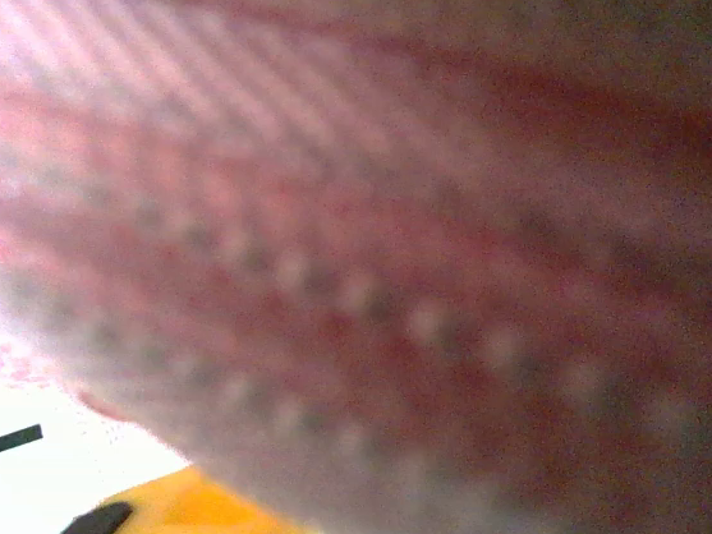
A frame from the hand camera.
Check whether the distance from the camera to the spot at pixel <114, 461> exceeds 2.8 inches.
Yes.
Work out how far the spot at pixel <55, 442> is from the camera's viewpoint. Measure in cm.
12.8 centimetres.
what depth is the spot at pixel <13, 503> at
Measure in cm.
13.1 centimetres.
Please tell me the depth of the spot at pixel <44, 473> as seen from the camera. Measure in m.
0.129 metres.
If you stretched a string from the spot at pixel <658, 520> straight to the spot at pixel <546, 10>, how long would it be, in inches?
2.2 inches.
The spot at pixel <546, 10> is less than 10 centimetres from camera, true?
Yes.
